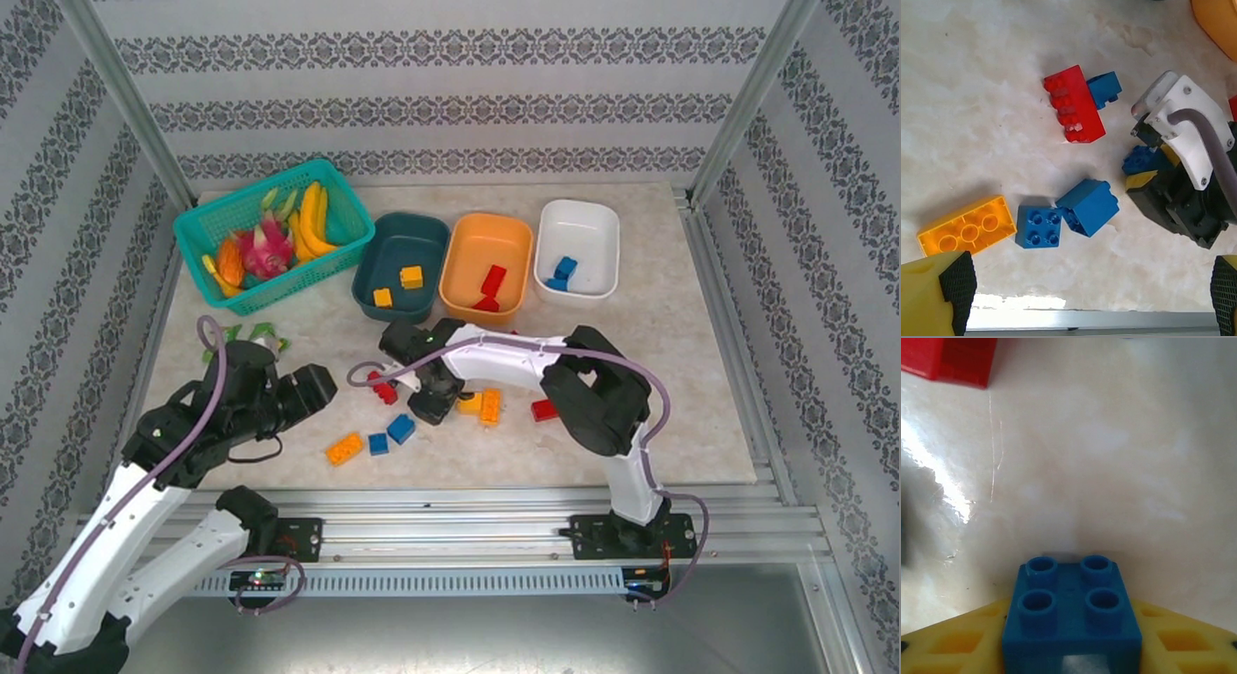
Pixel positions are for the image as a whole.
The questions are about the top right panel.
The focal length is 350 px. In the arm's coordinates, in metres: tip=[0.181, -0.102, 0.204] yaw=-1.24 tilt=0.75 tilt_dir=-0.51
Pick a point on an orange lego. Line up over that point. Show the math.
Orange lego: at (967, 226)
Where the gripper would land: (943, 193)
Offset right in the image ~ 0.012 m
Offset up in the image ~ -0.022 m
Image right, in the arm's axes = (cos(yaw), sin(yaw)) = (cos(-1.24), sin(-1.24)) = (0.325, -0.946)
Image up, in the arm's axes = (-sin(yaw), cos(yaw)) = (0.946, 0.325)
Move = offset right * image right + offset up * image up = 0.012 * (0.325, -0.946) + (-0.022) * (0.946, 0.325) = (-0.017, -0.019) m
Goal = tip + move = (0.181, -0.102) + (-0.017, -0.019) = (0.164, -0.121) m
Length of the move = sqrt((-0.017)**2 + (-0.019)**2) = 0.025 m
Already lined up (within 0.02 m)? 0.025 >= 0.02, so no
